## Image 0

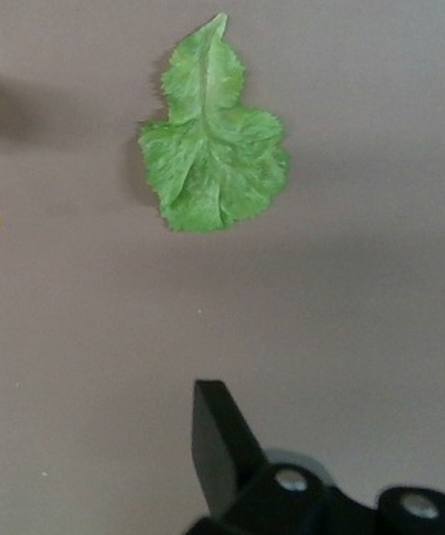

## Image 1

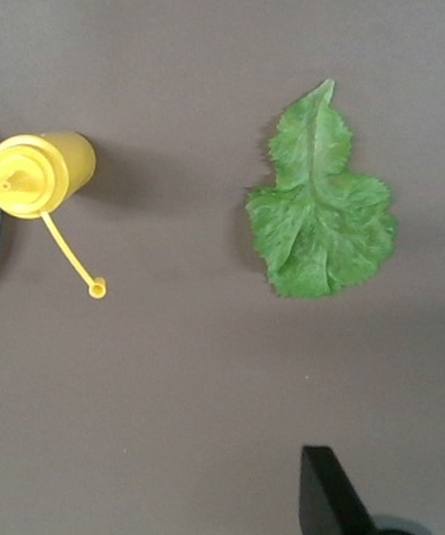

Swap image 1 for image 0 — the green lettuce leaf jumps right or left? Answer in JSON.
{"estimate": "left"}
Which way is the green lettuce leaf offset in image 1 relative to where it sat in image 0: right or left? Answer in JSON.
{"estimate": "right"}
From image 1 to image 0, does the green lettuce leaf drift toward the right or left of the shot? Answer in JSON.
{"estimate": "left"}
